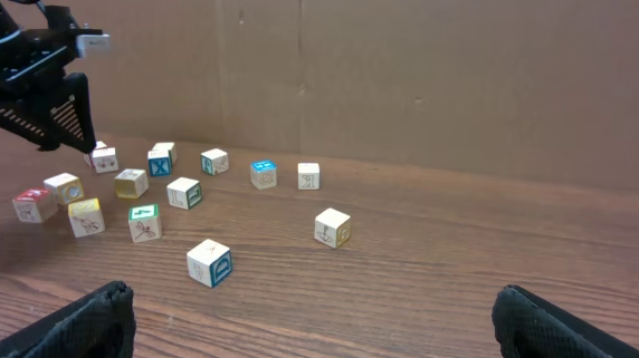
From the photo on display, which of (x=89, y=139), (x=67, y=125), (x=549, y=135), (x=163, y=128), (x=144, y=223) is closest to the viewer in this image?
(x=67, y=125)

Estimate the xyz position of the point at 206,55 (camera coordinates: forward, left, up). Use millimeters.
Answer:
(617, 195, 213)

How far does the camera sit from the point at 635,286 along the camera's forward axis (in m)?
0.37

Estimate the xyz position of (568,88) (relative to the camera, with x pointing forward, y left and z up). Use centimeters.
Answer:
(52.2, -36.5, 13.3)

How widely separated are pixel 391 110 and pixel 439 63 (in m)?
0.10

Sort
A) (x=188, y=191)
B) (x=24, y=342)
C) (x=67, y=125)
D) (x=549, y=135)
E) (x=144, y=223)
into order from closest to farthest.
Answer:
(x=24, y=342) < (x=67, y=125) < (x=144, y=223) < (x=188, y=191) < (x=549, y=135)

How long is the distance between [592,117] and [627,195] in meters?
0.13

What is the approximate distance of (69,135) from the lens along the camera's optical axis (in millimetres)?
350

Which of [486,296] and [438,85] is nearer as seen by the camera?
[486,296]

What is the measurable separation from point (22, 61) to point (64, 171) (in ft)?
1.02

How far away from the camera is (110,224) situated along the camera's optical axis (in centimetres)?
44.1

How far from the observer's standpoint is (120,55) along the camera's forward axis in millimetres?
659

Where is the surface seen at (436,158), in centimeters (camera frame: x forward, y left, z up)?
(60.9, -19.7, 3.4)

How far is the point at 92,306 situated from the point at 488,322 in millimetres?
329

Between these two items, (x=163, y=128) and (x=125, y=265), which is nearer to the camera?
(x=125, y=265)

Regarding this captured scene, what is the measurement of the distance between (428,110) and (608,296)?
1.101 ft

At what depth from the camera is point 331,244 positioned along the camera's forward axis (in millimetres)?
412

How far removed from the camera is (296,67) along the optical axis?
0.59m

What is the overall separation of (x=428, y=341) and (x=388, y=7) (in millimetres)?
448

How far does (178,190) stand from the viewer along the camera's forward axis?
465 mm

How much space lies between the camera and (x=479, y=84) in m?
0.55

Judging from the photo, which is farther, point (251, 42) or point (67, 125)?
point (251, 42)

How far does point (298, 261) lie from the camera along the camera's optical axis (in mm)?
390
